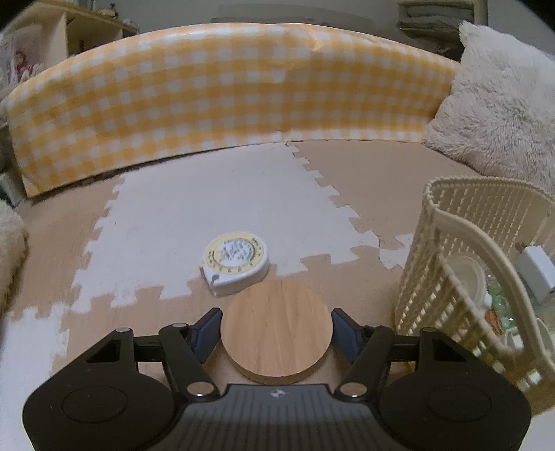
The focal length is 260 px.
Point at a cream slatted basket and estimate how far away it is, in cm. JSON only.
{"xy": [482, 217], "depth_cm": 15.1}
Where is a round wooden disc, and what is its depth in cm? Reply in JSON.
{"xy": [276, 326], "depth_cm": 13.9}
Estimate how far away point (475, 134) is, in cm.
35.0
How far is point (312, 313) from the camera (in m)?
0.144
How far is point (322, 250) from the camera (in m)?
0.224
